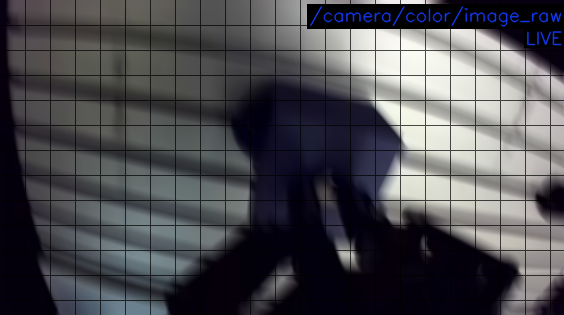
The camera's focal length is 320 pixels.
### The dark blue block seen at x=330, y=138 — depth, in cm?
16.8 centimeters

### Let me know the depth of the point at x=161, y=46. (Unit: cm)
21.1 centimeters

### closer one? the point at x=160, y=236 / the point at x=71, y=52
The point at x=71, y=52

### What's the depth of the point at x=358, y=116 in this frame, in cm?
18.6 centimeters

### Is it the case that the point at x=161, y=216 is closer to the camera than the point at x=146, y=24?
Nope

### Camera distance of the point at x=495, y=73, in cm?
21.3 centimeters

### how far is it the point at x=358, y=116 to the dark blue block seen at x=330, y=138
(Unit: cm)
3.2 centimeters

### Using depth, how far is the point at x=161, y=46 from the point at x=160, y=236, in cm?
18.1 centimeters

